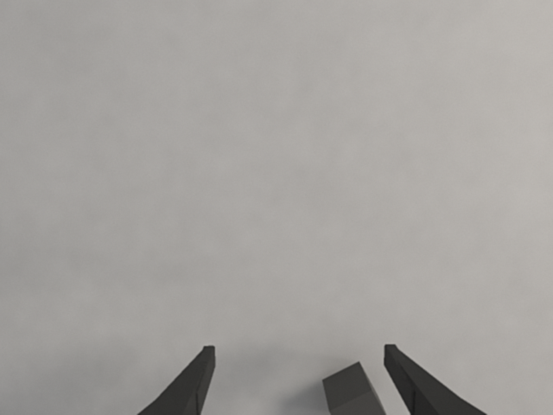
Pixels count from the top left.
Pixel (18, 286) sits 7.5 in from the camera.
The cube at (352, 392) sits 6.9 in from the camera.
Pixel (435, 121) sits 7.1 in from the camera.
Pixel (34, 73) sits 7.0 in from the camera.
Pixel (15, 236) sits 7.4 in from the camera.
